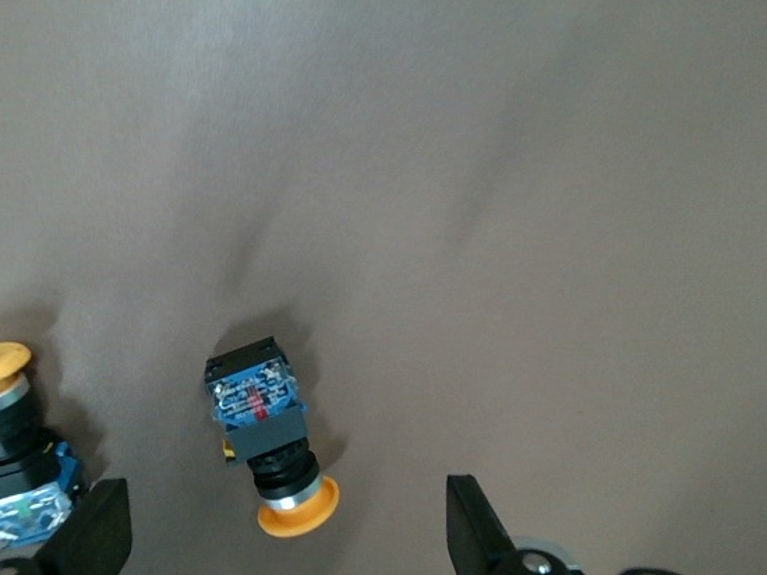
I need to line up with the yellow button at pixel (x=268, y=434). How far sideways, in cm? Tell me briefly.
That's 1.2 centimeters left.

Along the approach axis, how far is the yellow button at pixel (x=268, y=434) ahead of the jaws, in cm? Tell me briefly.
6.0 centimeters forward.

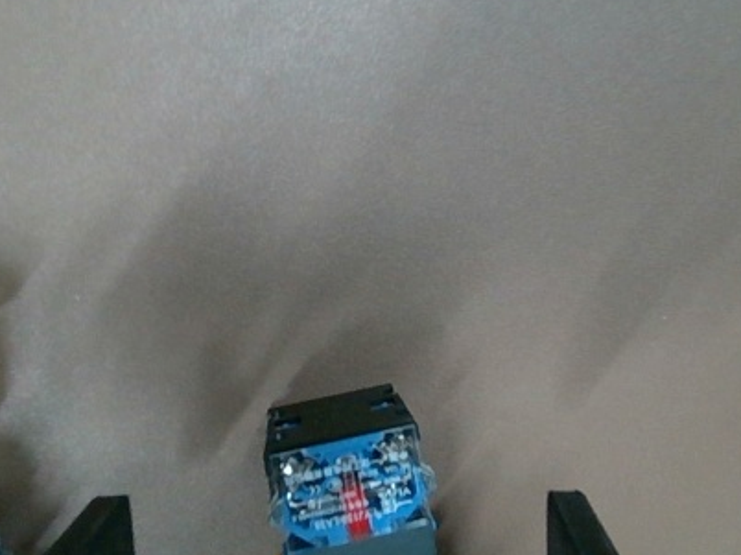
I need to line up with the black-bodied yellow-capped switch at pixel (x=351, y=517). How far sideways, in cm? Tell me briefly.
That's 0.3 centimeters right.

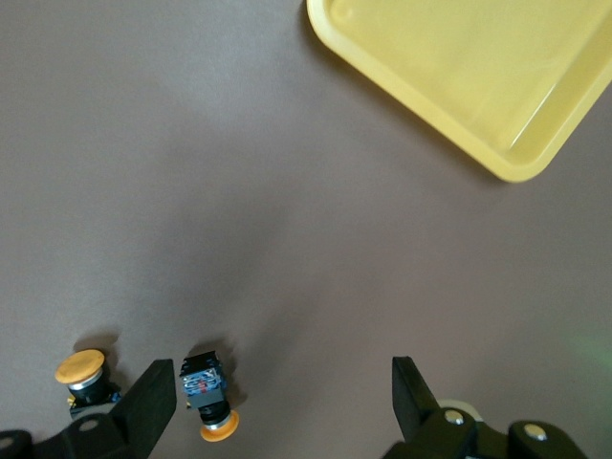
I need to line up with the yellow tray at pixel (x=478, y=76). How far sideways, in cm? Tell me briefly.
That's 16.7 centimeters right.

